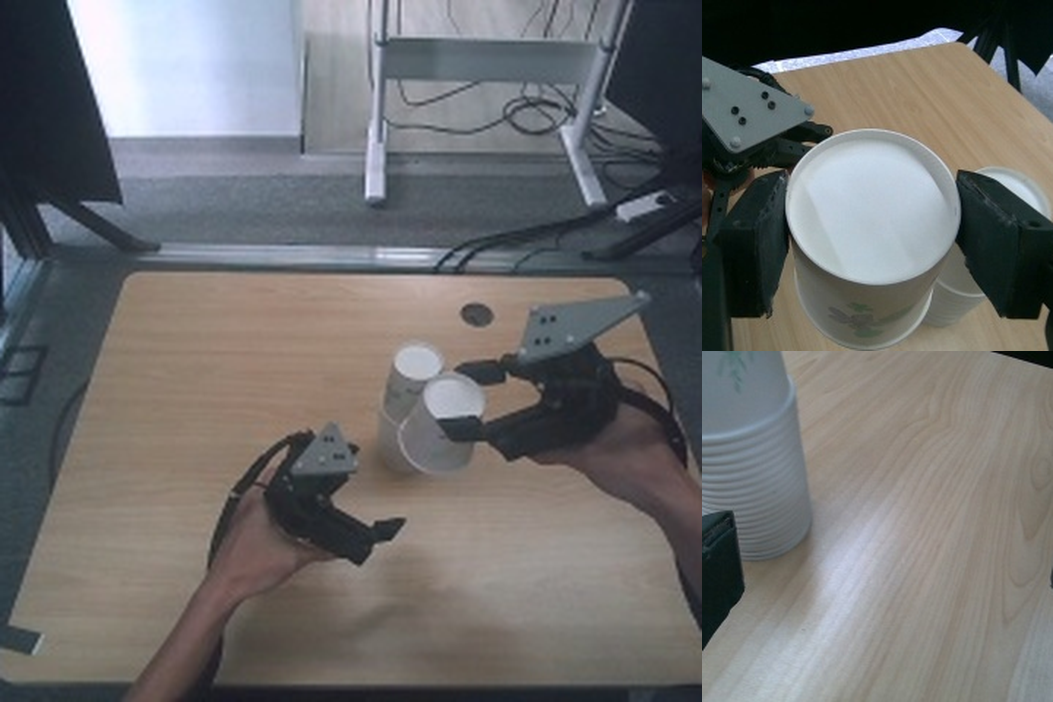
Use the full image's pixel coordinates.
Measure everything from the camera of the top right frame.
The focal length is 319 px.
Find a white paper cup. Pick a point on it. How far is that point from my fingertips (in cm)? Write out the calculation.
Where the fingertips would meet: at (868, 193), depth ≈ 11.2 cm
White paper cup: at (871, 234), depth ≈ 8.6 cm
Forward = object depth - fingertip depth = 8.6 - 11.2 = -2.6 cm
Right of the fingertips ≈ -0.1 cm
Down from the fingertips ≈ 1.0 cm
Total distance = sqrt(forward^2 + right^2 + down^2) = sqrt((-2.6)^2 + (-0.1)^2 + 1.0^2) = 2.8 cm
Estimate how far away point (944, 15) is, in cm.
152.2
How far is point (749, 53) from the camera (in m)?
1.29
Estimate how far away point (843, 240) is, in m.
0.09
